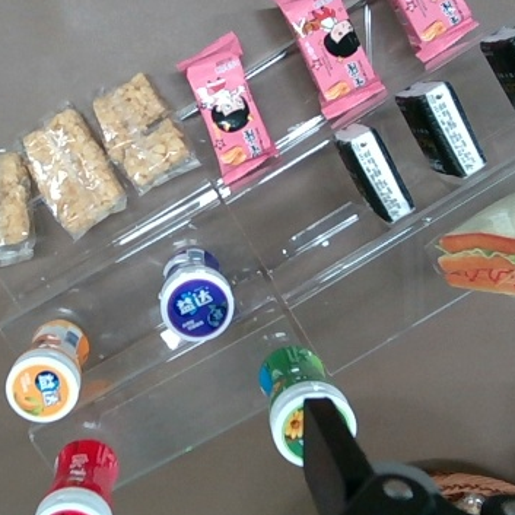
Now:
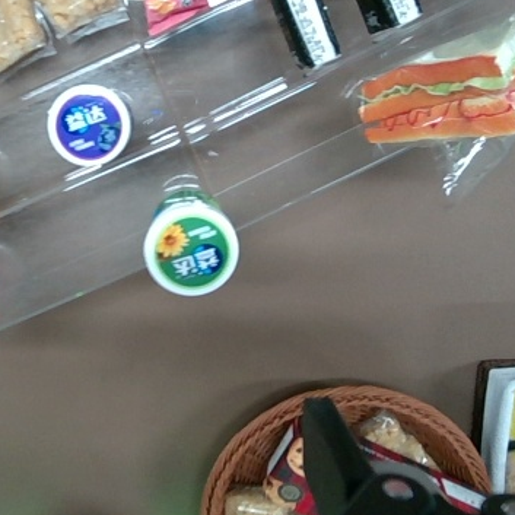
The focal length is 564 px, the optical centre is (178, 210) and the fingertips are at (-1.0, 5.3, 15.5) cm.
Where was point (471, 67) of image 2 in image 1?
out of view
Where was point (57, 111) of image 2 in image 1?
[168, 297]
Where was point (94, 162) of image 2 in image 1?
[205, 338]
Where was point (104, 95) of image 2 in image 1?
[208, 279]
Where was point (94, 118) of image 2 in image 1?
[202, 301]
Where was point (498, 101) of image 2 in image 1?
out of view
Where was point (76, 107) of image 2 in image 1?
[185, 293]
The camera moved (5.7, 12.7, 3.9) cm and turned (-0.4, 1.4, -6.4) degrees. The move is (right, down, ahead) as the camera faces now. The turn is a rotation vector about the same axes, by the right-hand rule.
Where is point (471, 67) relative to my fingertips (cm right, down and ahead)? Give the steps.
In image 1: out of view, so can't triangulate
Estimated depth ~ 30.4 cm
Right of the camera ~ 16.0 cm
Down from the camera ~ -7.8 cm
Offset = (right, down, depth) - fingertips = (16.0, -7.8, 30.4) - (-1.0, 5.3, 15.5) = (17.0, -13.1, 14.9) cm
Between the fingers? no
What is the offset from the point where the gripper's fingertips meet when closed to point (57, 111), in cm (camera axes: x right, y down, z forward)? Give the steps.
In image 1: (168, 297)
Lens distortion: small
Without the rotation = (168, 297) rotated by (0.4, -1.4, 6.4) degrees = (145, 291)
Parallax in y = 291 - 111 = 180 px
Pixels from centre = 291 - 210 = 81 px
Depth = (focal length * move down - pixels from centre * move ahead) / parallax = (564 * 12.7 - 81 * 3.9) / 180 = (7162.8 - 315.9) / 180 = 6846.9 / 180 = 38.0 cm
Right of the camera = (x - centre x) * depth / focal length = (57 - 178) * 38.0 / 564 = -8.2 cm
Down from the camera = (y - centre y) * depth / focal length = (111 - 210) * 38.0 / 564 = -6.7 cm
Offset = (right, down, depth) - fingertips = (-8.2, -6.7, 38.0) - (-1.0, 5.3, 15.5) = (-7.2, -12.0, 22.5) cm
Between the fingers? no
